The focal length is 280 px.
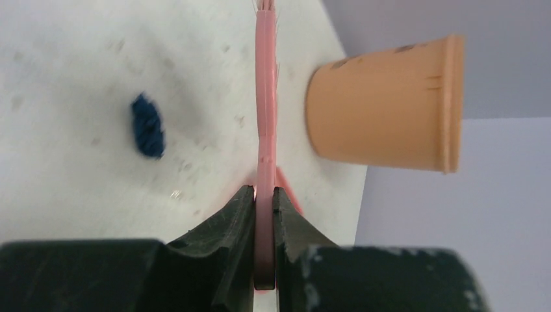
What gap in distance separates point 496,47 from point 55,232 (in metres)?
0.80

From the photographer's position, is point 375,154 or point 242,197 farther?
point 375,154

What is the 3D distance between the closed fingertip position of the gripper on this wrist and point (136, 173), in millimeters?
174

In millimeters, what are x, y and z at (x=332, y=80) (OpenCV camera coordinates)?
(105, -141, 504)

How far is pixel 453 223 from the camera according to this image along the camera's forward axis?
74.9 cm

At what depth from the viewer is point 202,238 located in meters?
0.08

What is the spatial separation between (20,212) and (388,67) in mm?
479

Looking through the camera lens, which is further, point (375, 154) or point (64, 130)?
point (375, 154)

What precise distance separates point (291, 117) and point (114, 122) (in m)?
0.31

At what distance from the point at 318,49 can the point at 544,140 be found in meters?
0.65

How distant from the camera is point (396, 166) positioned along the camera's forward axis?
499mm

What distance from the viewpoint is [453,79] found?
385mm

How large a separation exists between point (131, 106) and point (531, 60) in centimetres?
77.8

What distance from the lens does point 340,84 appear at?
1.610ft

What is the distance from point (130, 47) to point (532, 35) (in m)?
0.71

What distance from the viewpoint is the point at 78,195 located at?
0.23 meters

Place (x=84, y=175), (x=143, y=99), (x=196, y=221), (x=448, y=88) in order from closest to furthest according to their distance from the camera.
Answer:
(x=84, y=175)
(x=143, y=99)
(x=196, y=221)
(x=448, y=88)

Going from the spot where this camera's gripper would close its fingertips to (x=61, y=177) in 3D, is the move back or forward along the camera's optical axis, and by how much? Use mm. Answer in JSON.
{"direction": "forward", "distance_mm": 68}

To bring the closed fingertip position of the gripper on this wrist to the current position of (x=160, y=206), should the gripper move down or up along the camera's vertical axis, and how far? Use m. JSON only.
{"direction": "down", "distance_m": 0.032}

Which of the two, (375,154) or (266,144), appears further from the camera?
(375,154)

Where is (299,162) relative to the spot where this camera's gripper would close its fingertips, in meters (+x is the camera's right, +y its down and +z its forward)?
(0.052, -0.011, 0.379)

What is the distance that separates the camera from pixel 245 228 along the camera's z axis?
0.325 feet

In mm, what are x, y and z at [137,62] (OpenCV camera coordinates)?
(-129, -92, 264)

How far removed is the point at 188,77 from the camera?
12.29 inches

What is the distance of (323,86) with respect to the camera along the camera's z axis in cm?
51.3

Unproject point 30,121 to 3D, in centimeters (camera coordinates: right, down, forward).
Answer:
(-17.6, -2.7, 20.1)

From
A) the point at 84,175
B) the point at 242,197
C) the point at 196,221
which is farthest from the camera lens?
the point at 196,221
